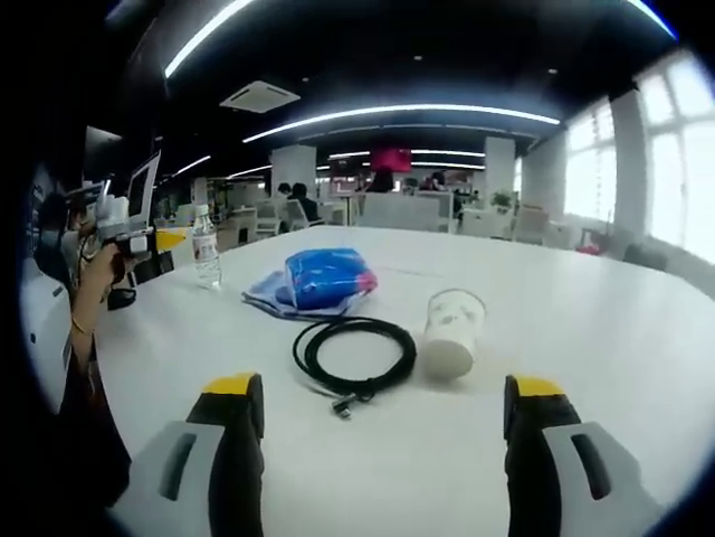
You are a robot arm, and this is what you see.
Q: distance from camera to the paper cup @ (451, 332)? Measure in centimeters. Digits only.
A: 20.6
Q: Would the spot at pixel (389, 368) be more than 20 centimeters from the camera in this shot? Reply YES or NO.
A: YES.
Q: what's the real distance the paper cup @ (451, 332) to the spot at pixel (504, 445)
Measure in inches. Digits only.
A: 4.7
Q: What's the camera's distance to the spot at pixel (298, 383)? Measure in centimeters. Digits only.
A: 21.7
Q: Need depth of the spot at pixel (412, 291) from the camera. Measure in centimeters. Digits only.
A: 45.4
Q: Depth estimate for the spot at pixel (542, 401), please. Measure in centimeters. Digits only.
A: 6.9
